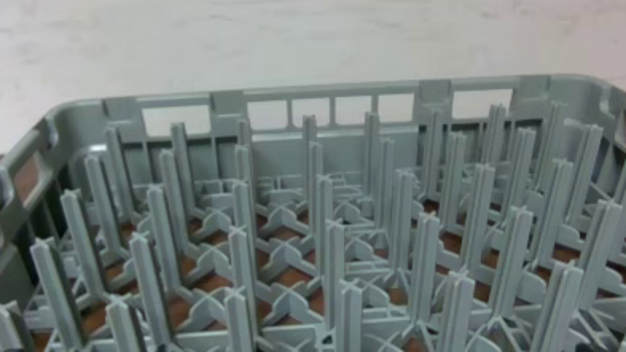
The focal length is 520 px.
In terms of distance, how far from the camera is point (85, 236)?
329 millimetres

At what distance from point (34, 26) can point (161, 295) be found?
39.2 cm

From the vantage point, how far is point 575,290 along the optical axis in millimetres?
246

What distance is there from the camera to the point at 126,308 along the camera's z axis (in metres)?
0.225

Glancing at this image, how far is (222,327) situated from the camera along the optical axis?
0.326 m

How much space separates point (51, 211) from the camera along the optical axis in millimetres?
405

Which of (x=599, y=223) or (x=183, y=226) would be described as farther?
(x=183, y=226)

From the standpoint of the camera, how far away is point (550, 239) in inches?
14.39

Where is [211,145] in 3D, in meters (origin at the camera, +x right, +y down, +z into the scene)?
(-0.094, -0.027, 0.479)

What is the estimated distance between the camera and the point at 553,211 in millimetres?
355

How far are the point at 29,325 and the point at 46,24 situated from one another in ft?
1.146

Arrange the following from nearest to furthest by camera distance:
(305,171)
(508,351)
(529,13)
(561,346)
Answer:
1. (561,346)
2. (508,351)
3. (305,171)
4. (529,13)

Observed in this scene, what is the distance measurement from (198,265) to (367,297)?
0.408 ft

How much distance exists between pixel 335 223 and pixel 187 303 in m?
0.131

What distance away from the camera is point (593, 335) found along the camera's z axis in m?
0.302

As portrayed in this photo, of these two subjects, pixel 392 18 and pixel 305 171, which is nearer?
pixel 305 171

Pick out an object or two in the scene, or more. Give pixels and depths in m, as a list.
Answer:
- grey rack (325, 97): 0.468 m

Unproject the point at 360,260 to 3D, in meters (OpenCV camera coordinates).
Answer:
(0.036, 0.064, 0.386)
